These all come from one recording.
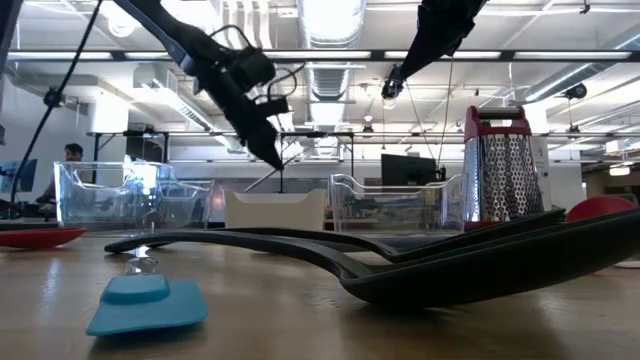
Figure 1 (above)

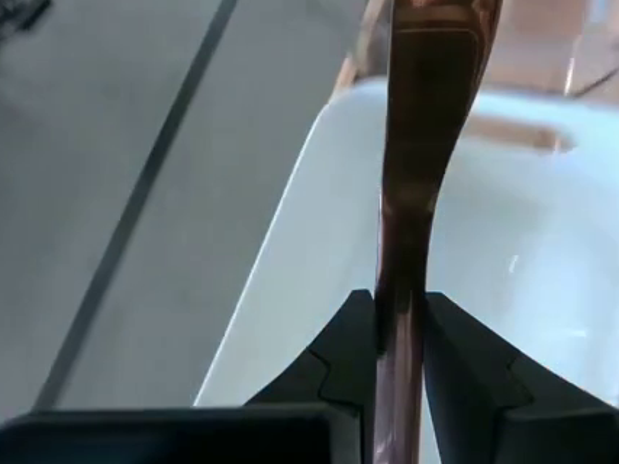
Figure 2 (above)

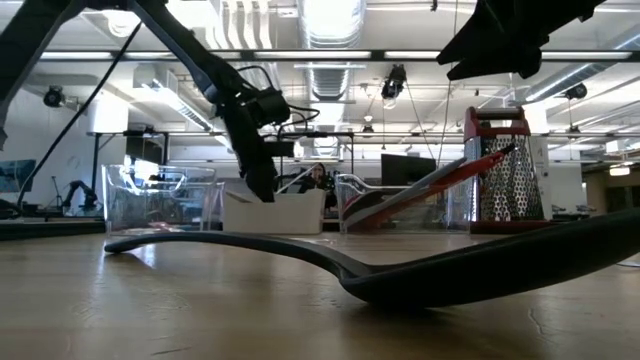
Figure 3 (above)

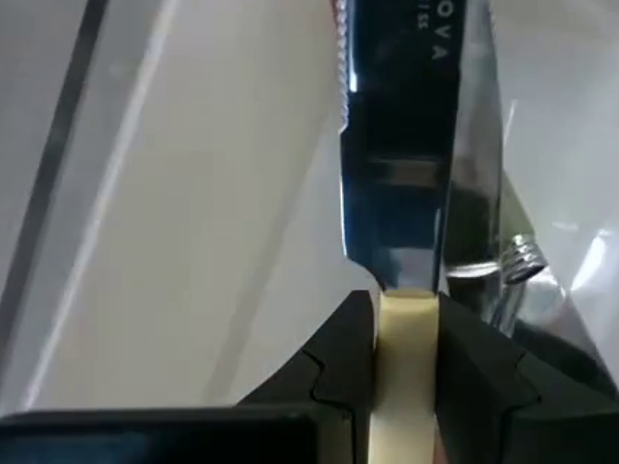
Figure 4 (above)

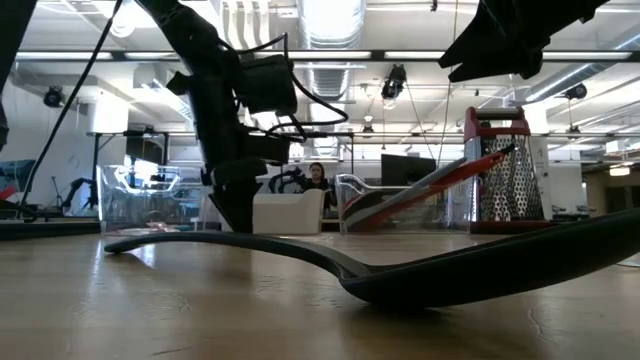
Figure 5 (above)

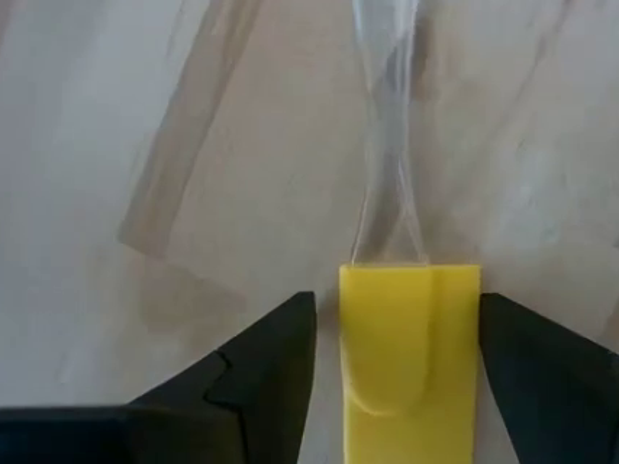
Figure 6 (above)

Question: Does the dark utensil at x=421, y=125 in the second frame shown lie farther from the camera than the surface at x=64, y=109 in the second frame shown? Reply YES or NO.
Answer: NO

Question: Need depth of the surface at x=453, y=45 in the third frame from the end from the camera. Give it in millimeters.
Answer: 72 millimetres

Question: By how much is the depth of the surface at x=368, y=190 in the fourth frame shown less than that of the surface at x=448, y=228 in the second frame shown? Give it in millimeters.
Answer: 145 millimetres

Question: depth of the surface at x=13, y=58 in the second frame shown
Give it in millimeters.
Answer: 2183 millimetres

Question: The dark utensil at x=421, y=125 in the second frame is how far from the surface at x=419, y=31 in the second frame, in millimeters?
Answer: 17 millimetres

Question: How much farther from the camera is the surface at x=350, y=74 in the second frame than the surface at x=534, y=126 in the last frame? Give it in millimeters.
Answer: 186 millimetres

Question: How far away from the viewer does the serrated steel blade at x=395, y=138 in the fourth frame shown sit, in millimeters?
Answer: 81 millimetres

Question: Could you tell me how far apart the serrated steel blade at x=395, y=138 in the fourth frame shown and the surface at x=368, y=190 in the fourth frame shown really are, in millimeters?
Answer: 11 millimetres

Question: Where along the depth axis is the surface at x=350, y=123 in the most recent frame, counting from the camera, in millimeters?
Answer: 94 millimetres

